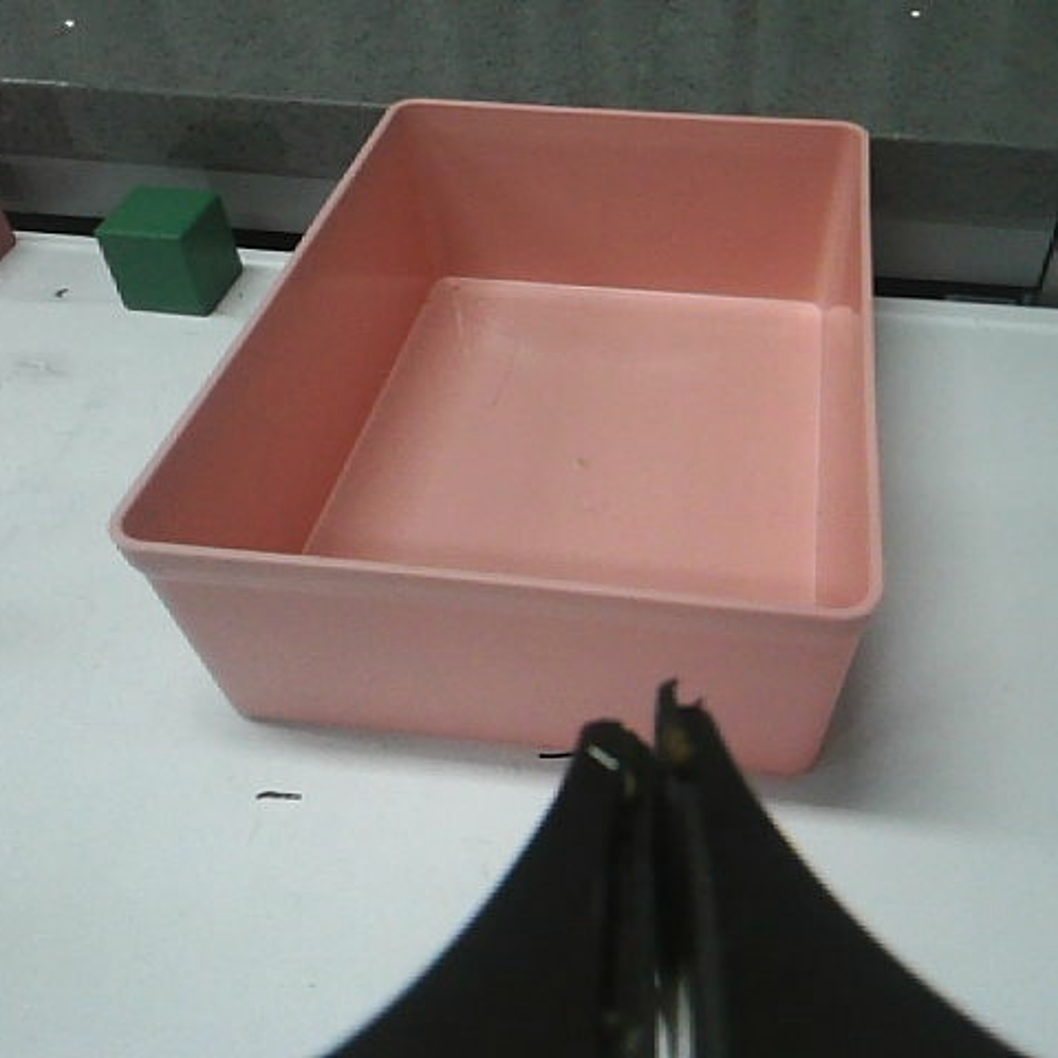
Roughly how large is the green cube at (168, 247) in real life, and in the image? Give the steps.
Real size ~ 6.6 cm
Endpoints: (168, 188), (168, 311)
Size in the image = 311 - 188 = 123 px
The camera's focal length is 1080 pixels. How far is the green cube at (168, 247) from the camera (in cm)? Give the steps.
Depth = focal length * real size / size in the image = 1080 * 6.6 / 123 = 58.0 cm
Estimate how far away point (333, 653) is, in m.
0.364
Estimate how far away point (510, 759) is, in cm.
39.5
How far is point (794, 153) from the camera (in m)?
0.537
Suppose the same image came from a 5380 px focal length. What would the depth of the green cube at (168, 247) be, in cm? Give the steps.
Depth = focal length * real size / size in the image = 5380 * 6.6 / 123 = 288.7 cm
